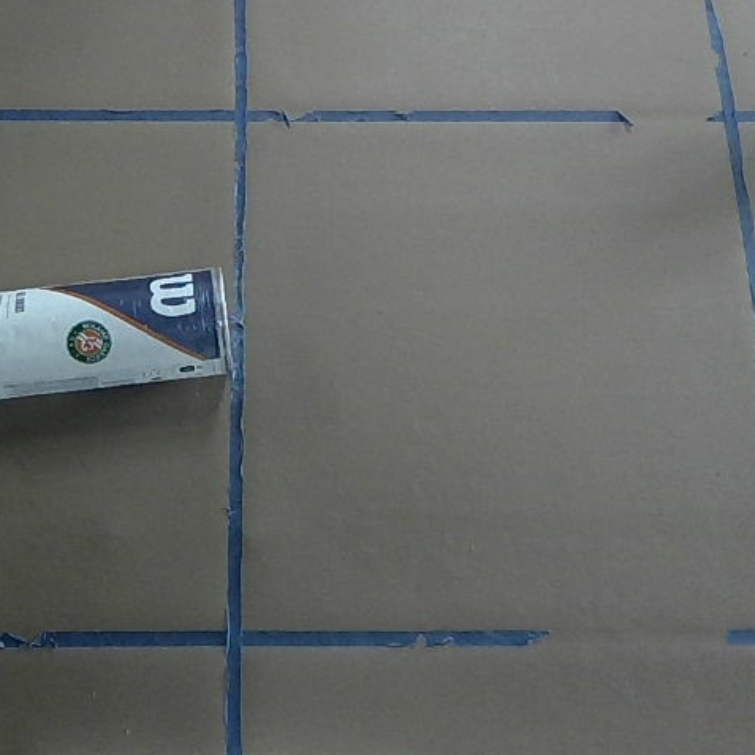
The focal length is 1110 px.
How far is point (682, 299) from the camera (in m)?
0.848
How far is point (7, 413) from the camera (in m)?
0.810
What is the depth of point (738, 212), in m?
0.869
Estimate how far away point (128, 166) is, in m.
0.882
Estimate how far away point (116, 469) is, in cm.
79.7
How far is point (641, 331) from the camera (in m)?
0.834
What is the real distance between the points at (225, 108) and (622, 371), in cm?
37.0
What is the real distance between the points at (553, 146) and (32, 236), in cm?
42.0
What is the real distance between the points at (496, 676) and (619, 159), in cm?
40.9
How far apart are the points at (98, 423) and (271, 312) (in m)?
0.152
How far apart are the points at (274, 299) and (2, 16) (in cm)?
33.9
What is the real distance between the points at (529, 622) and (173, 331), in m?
0.317
